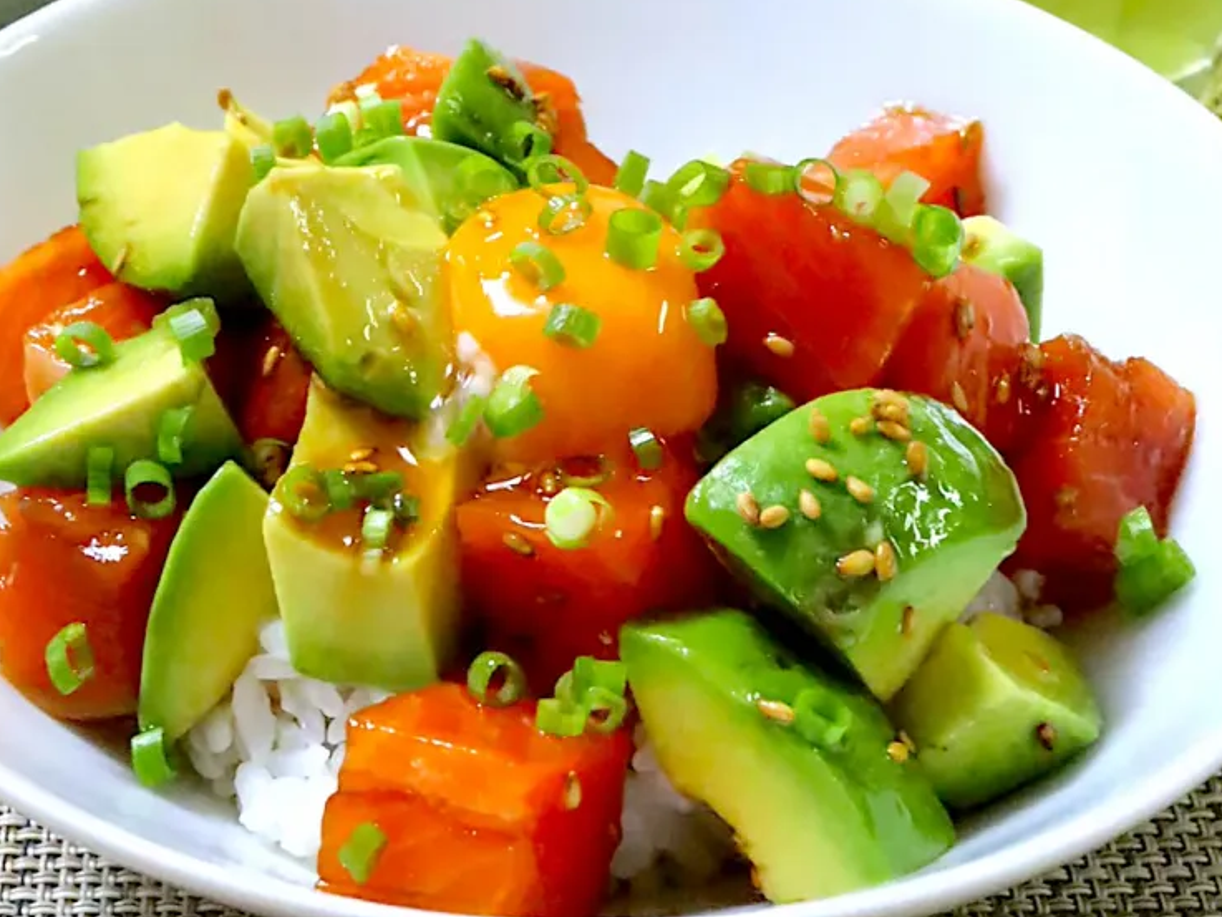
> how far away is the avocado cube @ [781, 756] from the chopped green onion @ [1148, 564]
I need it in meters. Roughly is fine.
0.06 m.
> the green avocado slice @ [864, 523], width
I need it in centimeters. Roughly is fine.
4 cm.
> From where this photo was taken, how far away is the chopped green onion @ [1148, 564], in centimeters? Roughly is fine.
32 cm.
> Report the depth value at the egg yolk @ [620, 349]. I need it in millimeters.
312 mm.
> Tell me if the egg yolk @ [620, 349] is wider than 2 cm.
Yep.
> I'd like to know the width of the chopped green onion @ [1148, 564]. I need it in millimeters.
10 mm.
